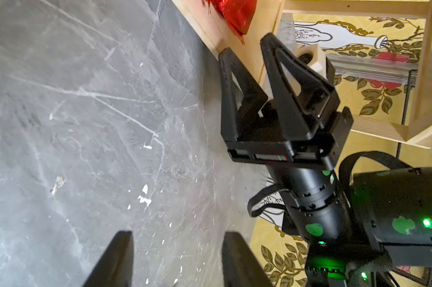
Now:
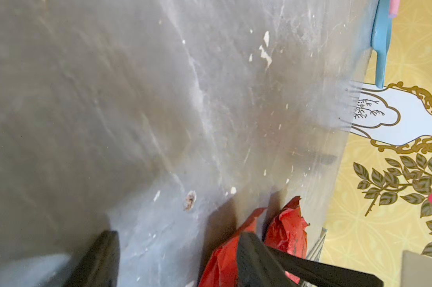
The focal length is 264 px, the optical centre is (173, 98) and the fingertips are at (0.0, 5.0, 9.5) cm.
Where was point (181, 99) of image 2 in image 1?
[62, 255]
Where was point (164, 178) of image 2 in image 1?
out of view
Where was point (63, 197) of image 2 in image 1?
out of view
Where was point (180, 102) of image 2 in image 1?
[61, 257]
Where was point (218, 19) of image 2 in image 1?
[98, 196]
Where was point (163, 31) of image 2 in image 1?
[51, 221]
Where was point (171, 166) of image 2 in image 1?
out of view
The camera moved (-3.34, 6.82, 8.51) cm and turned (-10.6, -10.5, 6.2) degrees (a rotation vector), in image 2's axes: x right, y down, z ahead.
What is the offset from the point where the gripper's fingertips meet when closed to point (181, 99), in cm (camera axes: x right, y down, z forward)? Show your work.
In image 1: (62, 255)
Lens distortion: small, but non-square pixels can throw off triangulation
Depth ≈ 11.4 cm
Right of the camera = (x - centre x) × depth / focal length = (181 - 173) × 11.4 / 264 = 0.3 cm
Down from the camera = (y - centre y) × depth / focal length = (99 - 98) × 11.4 / 264 = 0.0 cm
Offset = (right, down, depth) - fingertips = (0.3, 0.0, 11.4) - (0.0, 5.0, 9.5) = (0.3, -5.0, 1.9) cm
If I closed now, would that point be between the fingertips? no
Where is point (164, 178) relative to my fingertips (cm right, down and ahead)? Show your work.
In image 1: out of view, so can't triangulate
Depth ≈ 11.7 cm
Right of the camera = (x - centre x) × depth / focal length = (164 - 173) × 11.7 / 264 = -0.4 cm
Down from the camera = (y - centre y) × depth / focal length = (178 - 98) × 11.7 / 264 = 3.5 cm
Offset = (right, down, depth) - fingertips = (-0.4, 3.5, 11.7) - (0.0, 5.0, 9.5) = (-0.4, -1.5, 2.2) cm
If I closed now, would that point be between the fingertips? no
